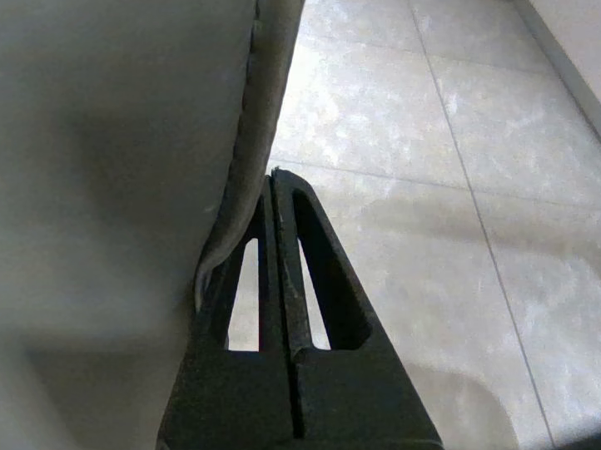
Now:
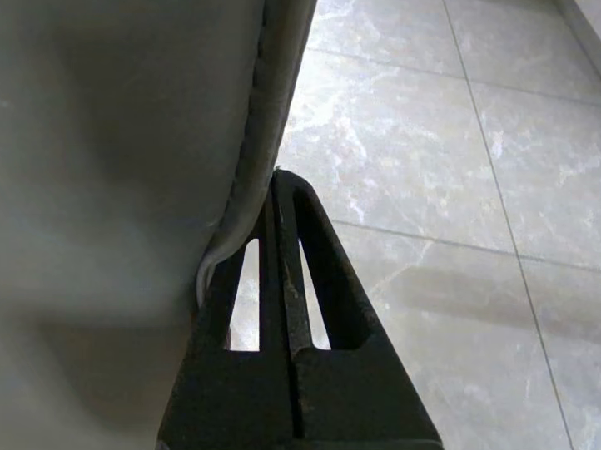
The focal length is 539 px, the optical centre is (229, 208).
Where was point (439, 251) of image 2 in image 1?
[403, 186]
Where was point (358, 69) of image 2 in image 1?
[329, 46]
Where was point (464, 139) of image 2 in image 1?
[423, 100]
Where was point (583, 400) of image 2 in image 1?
[525, 295]
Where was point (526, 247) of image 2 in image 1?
[478, 183]
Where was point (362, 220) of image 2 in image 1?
[335, 164]
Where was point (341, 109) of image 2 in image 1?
[315, 78]
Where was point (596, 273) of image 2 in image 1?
[537, 202]
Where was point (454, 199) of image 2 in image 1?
[414, 146]
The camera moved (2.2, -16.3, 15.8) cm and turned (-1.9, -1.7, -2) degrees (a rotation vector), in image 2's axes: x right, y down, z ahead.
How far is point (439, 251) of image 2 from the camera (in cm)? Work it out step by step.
Same point in image 1: (403, 186)
Lens distortion: small
With the camera's turn undone = (403, 186) rotated by (1.9, 1.7, 2) degrees = (422, 174)
Parallax in y = 174 - 251 = -77 px
Pixels from centre = 174 - 208 = -34 px
Depth = (focal length * move down - pixels from centre * move ahead) / parallax = (539 * (-16.3) - (-34) * 15.8) / (-77) = (-8785.7 - (-537.2)) / (-77) = -8248.5 / (-77) = 107.1 cm
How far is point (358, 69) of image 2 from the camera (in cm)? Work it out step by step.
Same point in image 1: (329, 46)
Lens distortion: small
With the camera's turn undone = (329, 46) rotated by (1.9, 1.7, 2) degrees = (353, 29)
Parallax in y = 29 - 69 = -40 px
Pixels from centre = 29 - 208 = -179 px
Depth = (focal length * move down - pixels from centre * move ahead) / parallax = (539 * (-16.3) - (-179) * 15.8) / (-40) = (-8785.7 - (-2828.2)) / (-40) = -5957.5 / (-40) = 148.9 cm
